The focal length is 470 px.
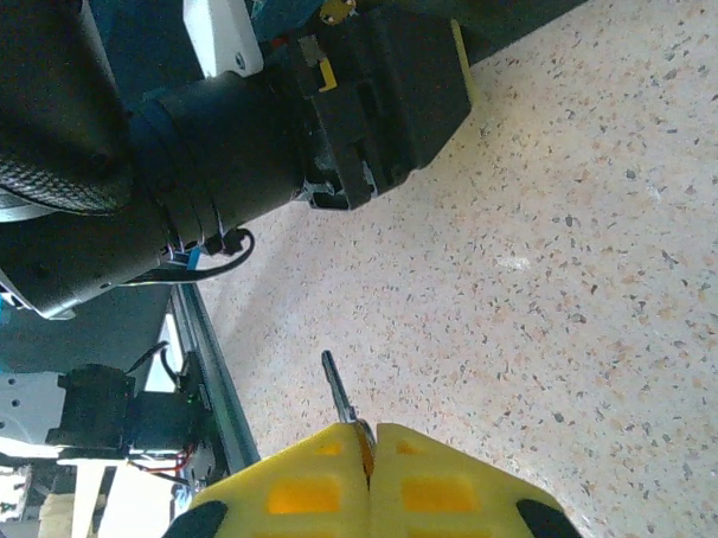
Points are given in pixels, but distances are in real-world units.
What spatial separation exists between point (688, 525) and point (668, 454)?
1.9cm

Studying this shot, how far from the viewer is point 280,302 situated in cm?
39.6

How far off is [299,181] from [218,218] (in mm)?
35

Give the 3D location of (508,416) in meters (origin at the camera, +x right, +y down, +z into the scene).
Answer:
(0.060, 0.059, 0.185)

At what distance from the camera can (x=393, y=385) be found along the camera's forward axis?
248 millimetres

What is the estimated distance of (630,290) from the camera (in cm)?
15.5

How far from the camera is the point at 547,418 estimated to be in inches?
6.70

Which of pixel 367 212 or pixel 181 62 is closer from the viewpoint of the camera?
pixel 367 212

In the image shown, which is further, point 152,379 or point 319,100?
point 152,379

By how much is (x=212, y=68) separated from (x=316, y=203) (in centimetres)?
6.4

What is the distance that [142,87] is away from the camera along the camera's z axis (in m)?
0.651

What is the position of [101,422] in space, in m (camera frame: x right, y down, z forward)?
(-0.238, 0.142, 0.425)

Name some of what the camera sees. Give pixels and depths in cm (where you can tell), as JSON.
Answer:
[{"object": "speckled desk", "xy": [597, 284], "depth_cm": 16.5}, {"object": "key", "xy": [335, 390]}]

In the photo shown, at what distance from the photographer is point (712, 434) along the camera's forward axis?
0.128 meters

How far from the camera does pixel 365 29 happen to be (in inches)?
6.40

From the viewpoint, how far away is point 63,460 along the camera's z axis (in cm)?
40.8

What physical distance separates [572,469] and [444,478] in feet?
0.374

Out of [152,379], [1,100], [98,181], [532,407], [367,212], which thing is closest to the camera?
[1,100]
